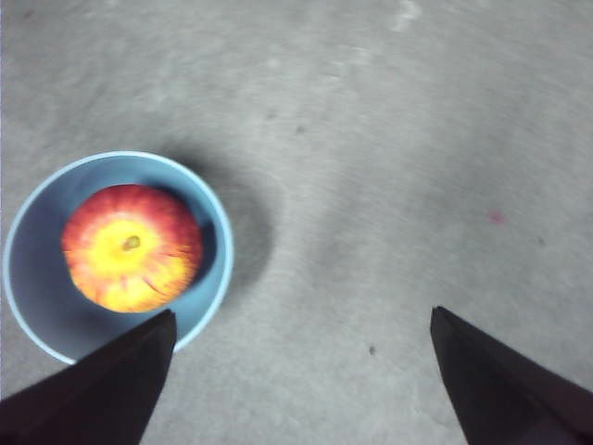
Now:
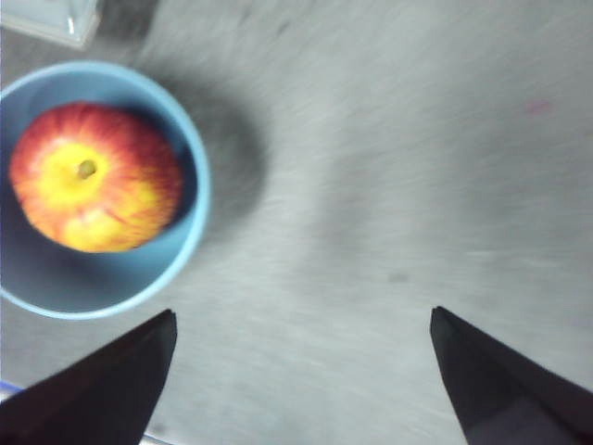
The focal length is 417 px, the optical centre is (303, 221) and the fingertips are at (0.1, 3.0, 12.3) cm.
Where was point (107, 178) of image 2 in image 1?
[150, 253]
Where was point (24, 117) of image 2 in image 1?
[78, 193]
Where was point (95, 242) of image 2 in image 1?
[128, 304]
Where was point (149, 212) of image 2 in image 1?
[177, 283]
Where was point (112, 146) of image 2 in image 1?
[157, 227]
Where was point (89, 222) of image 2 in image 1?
[127, 288]
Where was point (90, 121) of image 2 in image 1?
[142, 204]
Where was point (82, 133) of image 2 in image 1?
[134, 214]
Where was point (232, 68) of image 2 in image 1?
[254, 157]
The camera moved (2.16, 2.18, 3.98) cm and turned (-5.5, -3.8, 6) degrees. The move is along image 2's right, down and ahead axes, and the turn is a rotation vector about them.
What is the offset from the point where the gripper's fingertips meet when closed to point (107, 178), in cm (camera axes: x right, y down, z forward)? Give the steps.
Match in image 1: (150, 253)
Lens distortion: small
Corrected for the turn = (150, 253) rotated by (5.5, 3.8, -6) degrees = (183, 227)
Shift in x = 183 - 107 = 76 px
Pixels from centre = 183 - 303 = -120 px
Depth = (focal length * move right - pixels from centre * move ahead) / shift = (417 * 2.16 - (-120) * 3.98) / 76 = (900.72 - (-477.6)) / 76 = 1378.32 / 76 = 18.1 cm
Right of the camera = (x - centre x) * depth / focal length = (107 - 303) * 18.1 / 417 = -8.5 cm
Down from the camera = (y - centre y) * depth / focal length = (178 - 221) * 18.1 / 417 = -1.9 cm
From the fingertips = (right, down, depth) - fingertips = (-8.5, -1.9, 18.1) - (0.1, 3.0, 12.3) = (-8.6, -4.9, 5.8) cm
Would closing now pinch that exact spot? no
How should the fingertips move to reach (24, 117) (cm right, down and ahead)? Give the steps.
Match in image 1: (78, 193)
Lens distortion: small
Corrected for the turn = (78, 193) rotated by (5.5, 3.8, -6) degrees = (107, 176)
Shift in x = 107 - 24 = 83 px
Pixels from centre = 107 - 303 = -196 px
Depth = (focal length * move right - pixels from centre * move ahead) / shift = (417 * 2.16 - (-196) * 3.98) / 83 = (900.72 - (-780.08)) / 83 = 1680.8 / 83 = 20.3 cm
Right of the camera = (x - centre x) * depth / focal length = (24 - 303) * 20.3 / 417 = -13.6 cm
Down from the camera = (y - centre y) * depth / focal length = (117 - 221) * 20.3 / 417 = -5.1 cm
From the fingertips = (right, down, depth) - fingertips = (-13.6, -5.1, 20.3) - (0.1, 3.0, 12.3) = (-13.7, -8.1, 8.0) cm
Would closing now pinch that exact spot? no
